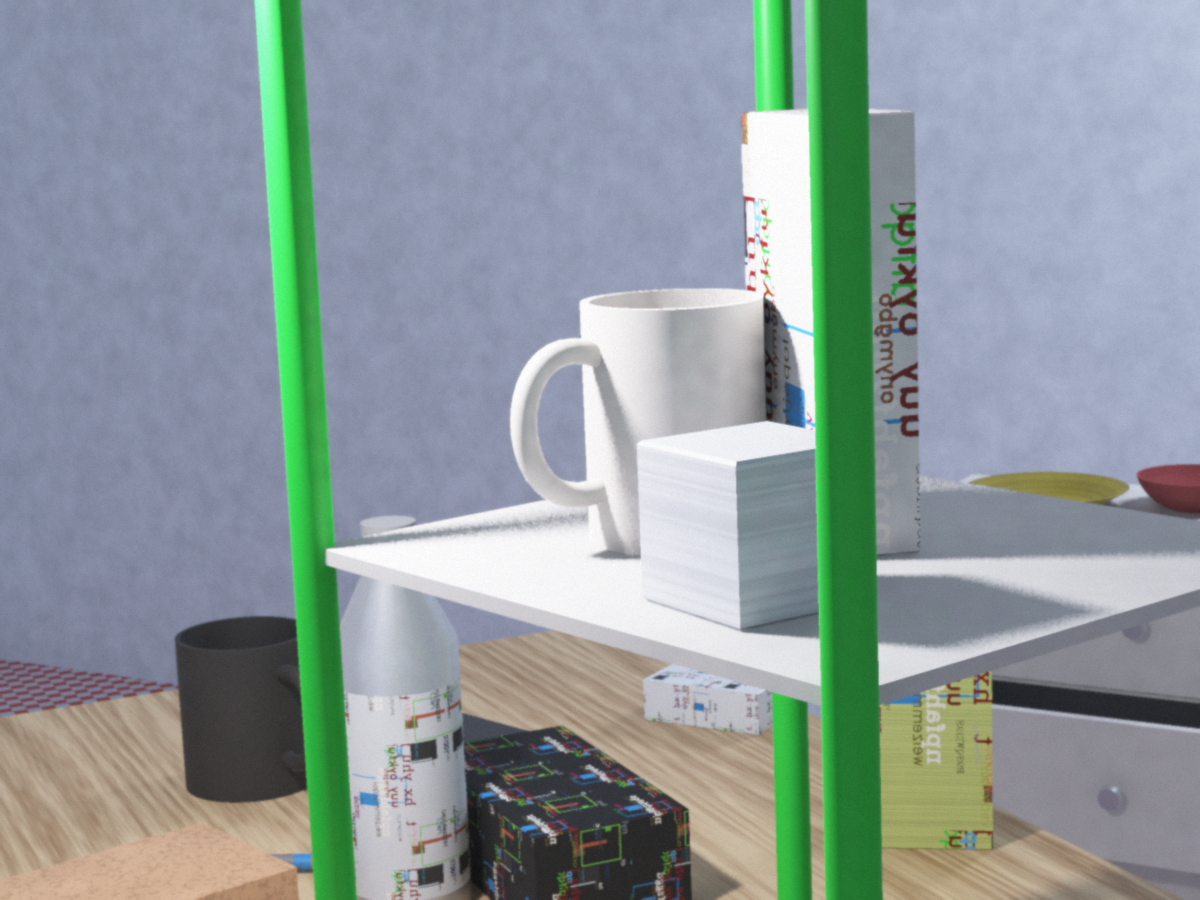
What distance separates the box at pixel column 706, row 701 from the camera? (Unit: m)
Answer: Roughly 1.52 meters.
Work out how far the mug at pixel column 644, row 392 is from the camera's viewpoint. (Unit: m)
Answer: About 0.83 meters.
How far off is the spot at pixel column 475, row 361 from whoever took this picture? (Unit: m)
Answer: Approximately 4.54 meters.
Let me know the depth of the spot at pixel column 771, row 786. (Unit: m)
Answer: The depth is 1.39 meters.
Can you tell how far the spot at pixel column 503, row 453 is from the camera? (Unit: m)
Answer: Around 4.54 meters.
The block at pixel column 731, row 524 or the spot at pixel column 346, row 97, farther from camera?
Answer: Farther: the spot at pixel column 346, row 97
